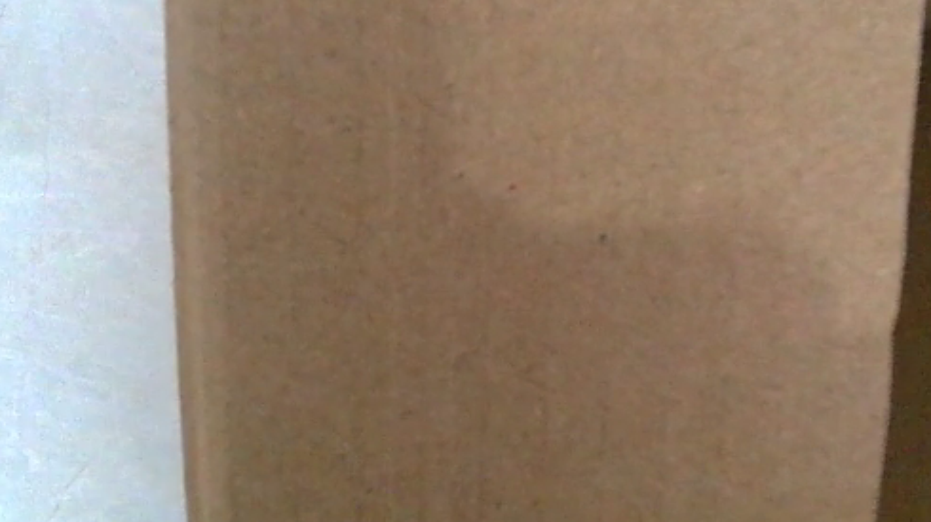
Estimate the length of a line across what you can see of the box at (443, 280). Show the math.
Actual size ~ 4.8 cm
Endpoints: (177, 280), (899, 280)
Size in pixels = 899 - 177 = 722 px
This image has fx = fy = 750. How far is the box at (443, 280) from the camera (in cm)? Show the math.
Depth = focal length * actual size / size in pixels = 750 * 4.8 / 722 = 5.0 cm
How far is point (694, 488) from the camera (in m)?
0.05
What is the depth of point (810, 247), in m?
0.05
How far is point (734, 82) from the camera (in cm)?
4.8
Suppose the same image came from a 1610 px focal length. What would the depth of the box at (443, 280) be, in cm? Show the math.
Depth = focal length * actual size / size in pixels = 1610 * 4.8 / 722 = 10.7 cm
